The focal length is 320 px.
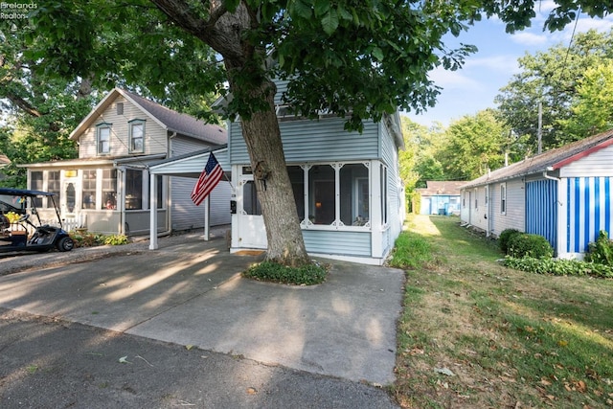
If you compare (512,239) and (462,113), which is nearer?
(512,239)

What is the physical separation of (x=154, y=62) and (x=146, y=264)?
480cm

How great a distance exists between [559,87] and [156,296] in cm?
3726

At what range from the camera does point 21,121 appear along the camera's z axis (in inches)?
775

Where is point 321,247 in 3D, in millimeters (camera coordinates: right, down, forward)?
(406, 1180, 8719)

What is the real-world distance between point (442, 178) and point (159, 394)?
50.5 meters

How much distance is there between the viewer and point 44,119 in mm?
16531

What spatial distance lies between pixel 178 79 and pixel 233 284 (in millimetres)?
4573

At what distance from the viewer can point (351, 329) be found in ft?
13.8

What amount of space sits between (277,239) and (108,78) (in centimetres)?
518

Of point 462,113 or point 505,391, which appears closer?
point 505,391

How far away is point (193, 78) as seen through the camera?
7184 mm

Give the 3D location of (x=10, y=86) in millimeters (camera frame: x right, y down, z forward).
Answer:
(-14920, -5929, 16031)

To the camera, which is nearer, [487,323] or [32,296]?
[487,323]

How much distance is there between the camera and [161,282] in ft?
21.2

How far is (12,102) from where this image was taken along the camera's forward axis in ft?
57.8

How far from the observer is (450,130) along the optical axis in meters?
41.2

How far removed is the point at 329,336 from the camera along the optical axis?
3975mm

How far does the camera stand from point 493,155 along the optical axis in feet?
120

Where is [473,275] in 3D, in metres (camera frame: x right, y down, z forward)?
(3.98, 1.69, 7.58)

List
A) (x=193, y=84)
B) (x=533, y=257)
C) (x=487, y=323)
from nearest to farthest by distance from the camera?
(x=487, y=323) → (x=193, y=84) → (x=533, y=257)

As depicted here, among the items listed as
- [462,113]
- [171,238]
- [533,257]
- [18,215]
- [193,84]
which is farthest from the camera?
[462,113]

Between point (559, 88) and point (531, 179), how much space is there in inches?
1048
